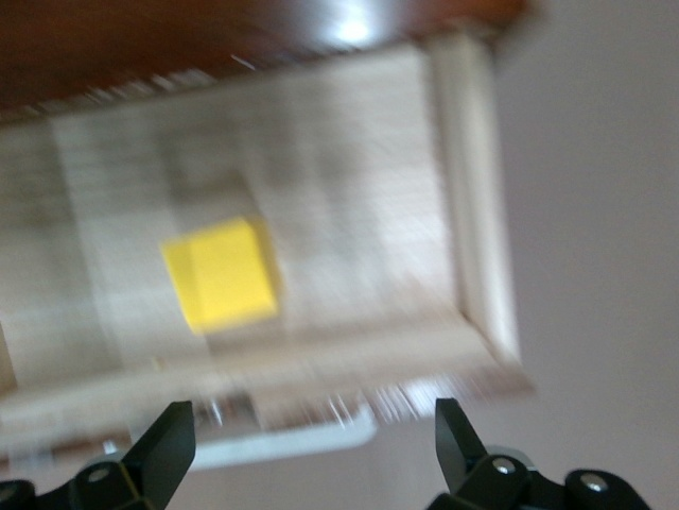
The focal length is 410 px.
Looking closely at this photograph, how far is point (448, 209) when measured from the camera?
0.266 meters

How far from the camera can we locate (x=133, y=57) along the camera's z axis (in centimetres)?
16.1

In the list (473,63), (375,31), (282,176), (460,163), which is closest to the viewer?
(375,31)

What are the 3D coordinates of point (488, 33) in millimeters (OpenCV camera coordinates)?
(73, -111, 203)

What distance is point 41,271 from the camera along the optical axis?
0.870 feet

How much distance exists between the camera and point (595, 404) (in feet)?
1.287

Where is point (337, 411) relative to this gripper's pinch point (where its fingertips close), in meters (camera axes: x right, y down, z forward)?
(0.008, 0.026, 0.062)

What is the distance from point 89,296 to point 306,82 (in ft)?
0.647

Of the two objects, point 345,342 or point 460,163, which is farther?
point 345,342

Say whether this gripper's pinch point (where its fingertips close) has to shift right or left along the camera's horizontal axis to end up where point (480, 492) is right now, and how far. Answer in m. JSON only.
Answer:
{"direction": "right", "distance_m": 0.042}

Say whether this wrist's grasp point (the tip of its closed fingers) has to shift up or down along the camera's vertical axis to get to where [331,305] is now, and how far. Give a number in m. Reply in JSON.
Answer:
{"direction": "up", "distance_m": 0.027}

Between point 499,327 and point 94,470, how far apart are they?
0.199 m

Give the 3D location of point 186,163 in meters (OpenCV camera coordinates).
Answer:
(-0.098, -0.059, 0.258)

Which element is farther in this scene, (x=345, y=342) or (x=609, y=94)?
(x=609, y=94)

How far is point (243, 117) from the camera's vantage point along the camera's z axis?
0.256m

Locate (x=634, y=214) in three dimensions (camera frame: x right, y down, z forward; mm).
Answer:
(276, -40, 383)

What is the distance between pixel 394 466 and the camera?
0.394m

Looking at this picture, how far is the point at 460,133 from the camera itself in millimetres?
236

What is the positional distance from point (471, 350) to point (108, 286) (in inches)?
9.20

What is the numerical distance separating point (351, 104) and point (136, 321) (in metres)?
0.198

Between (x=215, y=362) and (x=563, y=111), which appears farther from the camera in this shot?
(x=563, y=111)

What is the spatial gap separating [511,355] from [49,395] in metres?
0.284

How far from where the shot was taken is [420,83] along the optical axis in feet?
0.844

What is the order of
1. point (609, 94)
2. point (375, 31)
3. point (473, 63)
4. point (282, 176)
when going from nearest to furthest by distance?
point (375, 31)
point (473, 63)
point (282, 176)
point (609, 94)

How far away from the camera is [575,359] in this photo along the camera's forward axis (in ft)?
1.278

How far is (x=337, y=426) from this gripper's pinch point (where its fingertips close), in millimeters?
94

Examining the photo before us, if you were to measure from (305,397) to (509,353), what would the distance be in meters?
0.119
